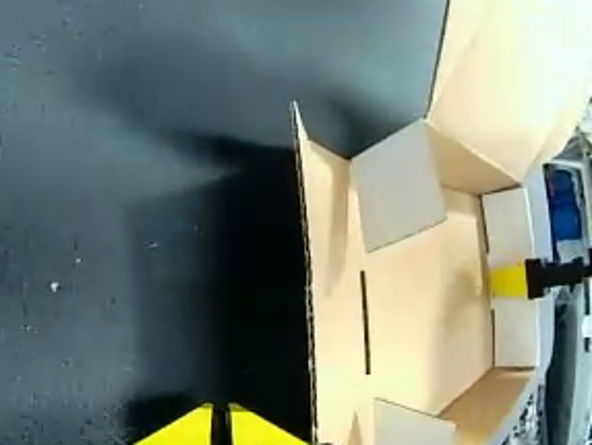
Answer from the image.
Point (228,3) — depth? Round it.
around 0.15 meters

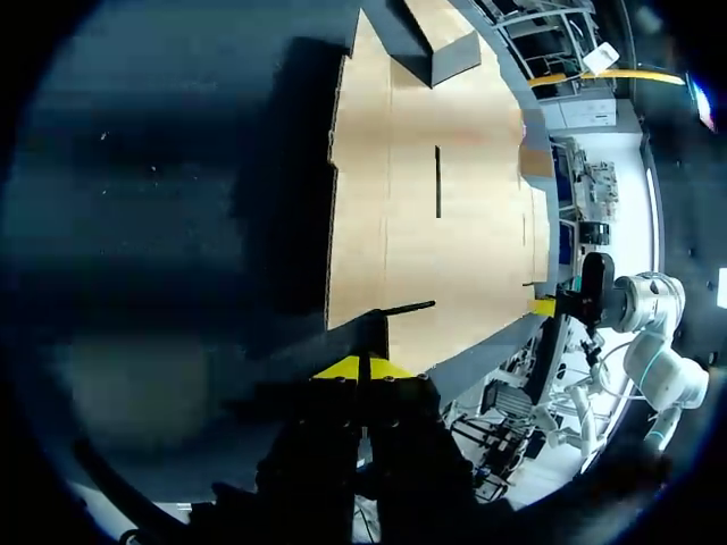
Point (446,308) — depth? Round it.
around 0.14 meters

